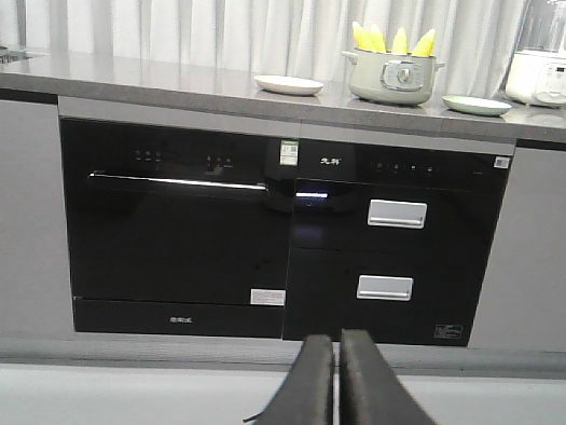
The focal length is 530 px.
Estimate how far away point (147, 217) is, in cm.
142.2
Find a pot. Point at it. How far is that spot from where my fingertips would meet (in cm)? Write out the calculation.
Where the fingertips would meet: pixel (336, 368), depth ≈ 12.0 cm
Pot: pixel (382, 78), depth ≈ 145.1 cm
Ahead = object depth − fingertip depth = 145.1 − 12.0 = 133.1 cm
Right of the fingertips ≈ 12.6 cm
Down from the fingertips ≈ -45.4 cm
Total distance = √(ahead² + right² + down²) = √(133.1² + 12.6² + (-45.4)²) = 141.2 cm
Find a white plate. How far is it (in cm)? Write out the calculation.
Position in the image: (274, 83)
Edge pixels: (255, 80), (319, 89)
Size in pixels = √((319 − 255)² + (89 − 80)²) = 65 px
Physical size ≈ 17.6 cm
Distance from the camera = focal length × physical size ÷ size in pixels = 530 × 17.6 ÷ 65 = 143.5 cm
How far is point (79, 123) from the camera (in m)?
1.312
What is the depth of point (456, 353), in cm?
173.5
